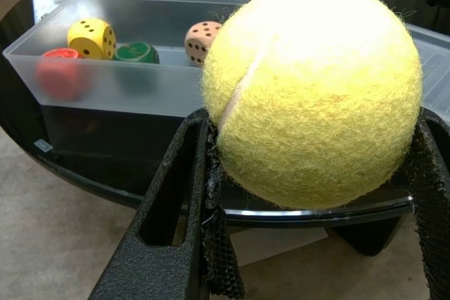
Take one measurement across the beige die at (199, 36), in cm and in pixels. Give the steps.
Actual size ≈ 5.4 cm
Opposite edges: (190, 58), (207, 21)
Size in the image = √((207 − 190)² + (58 − 21)²) = 41 px
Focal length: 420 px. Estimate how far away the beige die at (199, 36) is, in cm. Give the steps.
Distance = focal length × actual size ÷ size in the image = 420 × 5.4 ÷ 41 = 55.3 cm
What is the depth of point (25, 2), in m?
0.742
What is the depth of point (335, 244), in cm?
82.9
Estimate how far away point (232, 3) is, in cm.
56.8
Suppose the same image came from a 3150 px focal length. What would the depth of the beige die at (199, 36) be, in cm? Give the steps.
Distance = focal length × actual size ÷ size in the image = 3150 × 5.4 ÷ 41 = 414.9 cm
